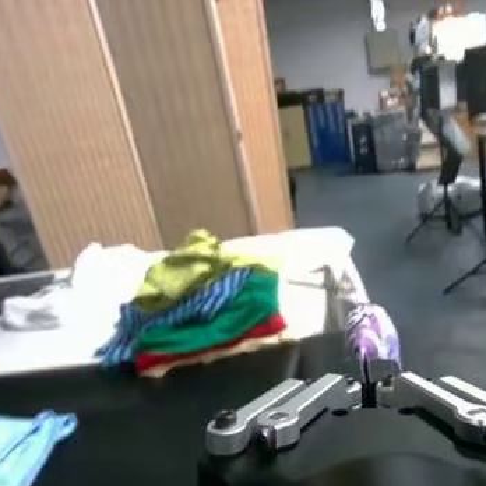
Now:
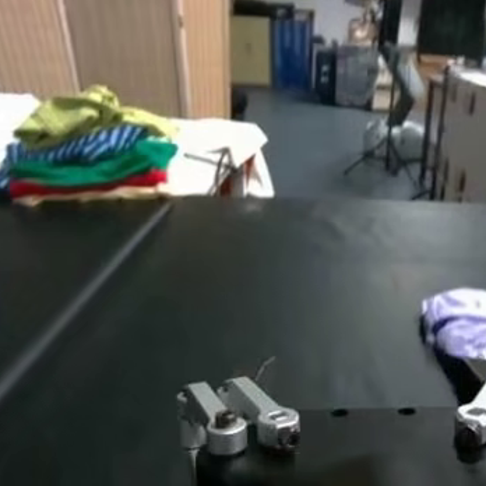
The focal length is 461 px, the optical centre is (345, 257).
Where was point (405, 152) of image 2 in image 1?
[464, 207]
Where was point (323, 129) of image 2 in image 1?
[374, 198]
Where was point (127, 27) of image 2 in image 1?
[192, 150]
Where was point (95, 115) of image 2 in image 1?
[208, 269]
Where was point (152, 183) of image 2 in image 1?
[275, 331]
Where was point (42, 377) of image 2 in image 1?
out of view
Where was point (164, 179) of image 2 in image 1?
[284, 324]
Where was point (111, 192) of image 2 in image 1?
[234, 347]
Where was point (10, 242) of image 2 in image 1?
[153, 435]
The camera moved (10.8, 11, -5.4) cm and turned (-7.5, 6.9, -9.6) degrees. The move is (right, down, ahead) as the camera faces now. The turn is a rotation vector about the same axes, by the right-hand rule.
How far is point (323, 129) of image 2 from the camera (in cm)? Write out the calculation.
Match in image 1: (374, 198)
Lens distortion: small
Without the rotation = (374, 198) rotated by (7.5, -6.9, 9.6) degrees = (333, 137)
Shift in x = 333 − 323 = 10 px
Pixels from centre = 333 − 345 = -12 px
Depth = (focal length × move right − pixels from centre × move ahead) / shift = (461 × 10.8 − (-12) × (-5.4)) / 10 = (4978.8 − 64.8) / 10 = 4914 / 10 = 491.4 cm
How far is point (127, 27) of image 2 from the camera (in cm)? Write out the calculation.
Match in image 1: (192, 150)
Lens distortion: small
Without the rotation = (192, 150) rotated by (7.5, -6.9, 9.6) degrees = (147, 46)
Shift in x = 147 − 127 = 20 px
Pixels from centre = 147 − 345 = -198 px
Depth = (focal length × move right − pixels from centre × move ahead) / shift = (461 × 10.8 − (-198) × (-5.4)) / 20 = (4978.8 − 1069.2) / 20 = 3909.6 / 20 = 195.5 cm
